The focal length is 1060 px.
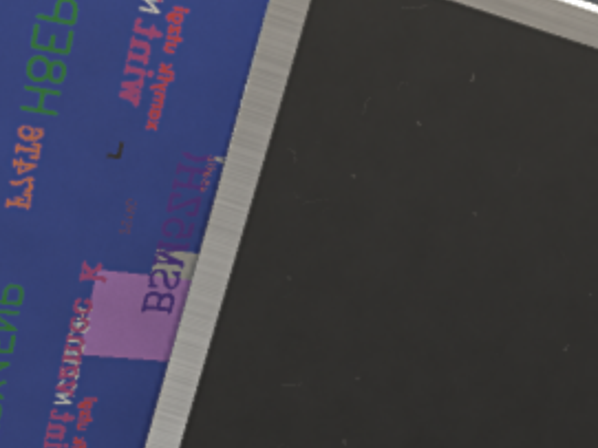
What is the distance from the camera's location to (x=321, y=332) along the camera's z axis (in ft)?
0.912

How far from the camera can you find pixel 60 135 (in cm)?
27.0

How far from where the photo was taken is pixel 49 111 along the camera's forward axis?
0.266 metres

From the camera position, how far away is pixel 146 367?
31.0 cm

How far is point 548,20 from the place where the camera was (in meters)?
0.252
